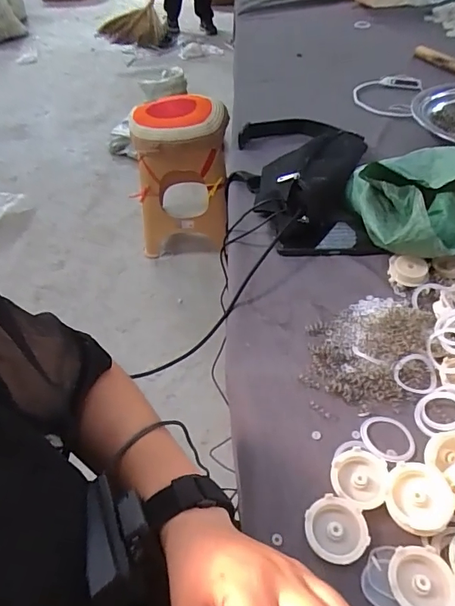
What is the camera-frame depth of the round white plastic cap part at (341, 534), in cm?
40.0
